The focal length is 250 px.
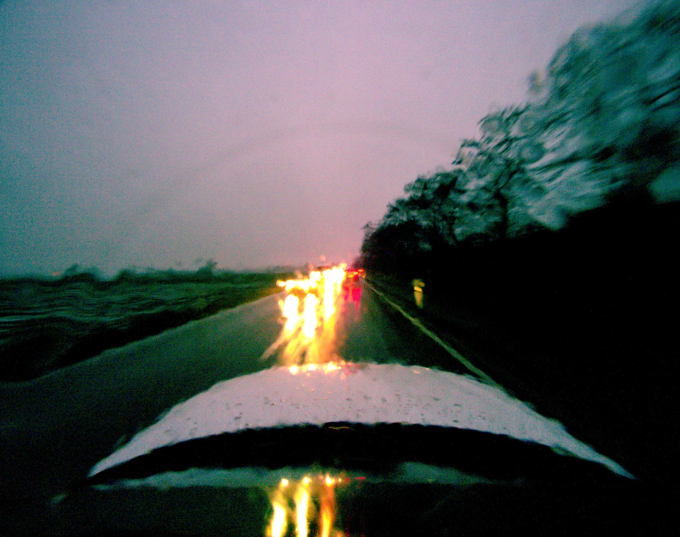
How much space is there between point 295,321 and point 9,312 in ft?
89.2

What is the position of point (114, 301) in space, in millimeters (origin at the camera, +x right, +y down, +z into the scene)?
(-22815, 3410, 25233)

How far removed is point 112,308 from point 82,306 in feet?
18.8

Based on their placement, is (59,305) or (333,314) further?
(59,305)

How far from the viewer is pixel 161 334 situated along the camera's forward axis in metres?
6.71

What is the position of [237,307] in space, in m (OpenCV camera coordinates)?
(-5.29, 1.96, 12.55)

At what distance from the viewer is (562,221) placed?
983cm

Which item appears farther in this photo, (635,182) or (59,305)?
(59,305)

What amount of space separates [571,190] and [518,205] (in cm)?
568

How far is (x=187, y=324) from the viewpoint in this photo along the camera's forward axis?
8.15 meters

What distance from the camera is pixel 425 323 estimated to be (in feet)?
24.3

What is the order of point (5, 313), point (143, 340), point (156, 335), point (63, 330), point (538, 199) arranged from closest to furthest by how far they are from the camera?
1. point (143, 340)
2. point (156, 335)
3. point (63, 330)
4. point (538, 199)
5. point (5, 313)

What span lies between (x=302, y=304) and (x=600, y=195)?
15.8 metres

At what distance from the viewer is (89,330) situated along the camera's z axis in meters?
12.1

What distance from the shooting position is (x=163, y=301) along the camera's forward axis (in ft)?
76.8

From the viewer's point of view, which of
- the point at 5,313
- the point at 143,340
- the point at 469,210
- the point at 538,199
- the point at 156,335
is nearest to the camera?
the point at 143,340

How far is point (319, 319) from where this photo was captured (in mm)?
7465

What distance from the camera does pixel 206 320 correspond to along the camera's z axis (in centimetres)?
882

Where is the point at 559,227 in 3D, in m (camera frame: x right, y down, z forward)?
(8.35, -1.50, 9.90)

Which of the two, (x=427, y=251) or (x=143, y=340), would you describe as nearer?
(x=143, y=340)

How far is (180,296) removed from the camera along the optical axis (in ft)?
95.9

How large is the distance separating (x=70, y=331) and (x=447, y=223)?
22528mm

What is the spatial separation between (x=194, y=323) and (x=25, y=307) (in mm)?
27988
